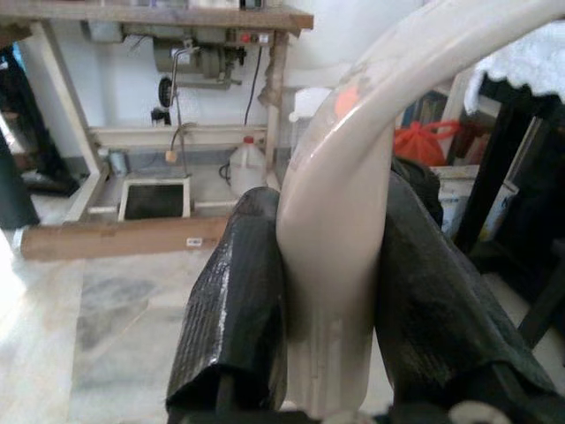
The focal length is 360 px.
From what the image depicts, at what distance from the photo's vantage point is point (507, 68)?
755mm

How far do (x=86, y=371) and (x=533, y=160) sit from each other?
4.289 ft

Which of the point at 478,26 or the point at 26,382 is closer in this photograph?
the point at 478,26

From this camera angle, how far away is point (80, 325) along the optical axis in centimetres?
90.7

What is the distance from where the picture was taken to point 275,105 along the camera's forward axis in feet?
4.29

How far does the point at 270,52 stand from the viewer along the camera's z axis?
1164mm

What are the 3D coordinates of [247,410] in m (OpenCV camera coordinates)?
(-0.008, 0.045, 0.079)

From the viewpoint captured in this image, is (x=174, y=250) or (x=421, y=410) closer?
(x=421, y=410)

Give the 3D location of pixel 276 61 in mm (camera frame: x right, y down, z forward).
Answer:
(-21, -478, 1175)

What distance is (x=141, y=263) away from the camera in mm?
1099

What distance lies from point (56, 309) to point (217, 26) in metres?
0.87

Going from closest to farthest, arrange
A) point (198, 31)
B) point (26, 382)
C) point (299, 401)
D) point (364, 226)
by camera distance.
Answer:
point (364, 226), point (299, 401), point (26, 382), point (198, 31)

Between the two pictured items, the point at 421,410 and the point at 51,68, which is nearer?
the point at 421,410

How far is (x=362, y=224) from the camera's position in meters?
0.06

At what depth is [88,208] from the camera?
1.22 meters

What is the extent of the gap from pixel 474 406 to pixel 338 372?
3.4 cm

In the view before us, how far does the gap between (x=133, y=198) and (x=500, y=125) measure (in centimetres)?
112.2

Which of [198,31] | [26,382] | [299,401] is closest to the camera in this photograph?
[299,401]

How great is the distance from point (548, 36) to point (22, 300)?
1.36 m

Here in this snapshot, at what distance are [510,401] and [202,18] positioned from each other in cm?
103.4

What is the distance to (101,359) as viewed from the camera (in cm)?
84.0

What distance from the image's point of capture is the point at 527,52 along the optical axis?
28.00 inches

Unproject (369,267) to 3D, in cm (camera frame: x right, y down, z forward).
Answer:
(1.6, 1.1, 6.7)
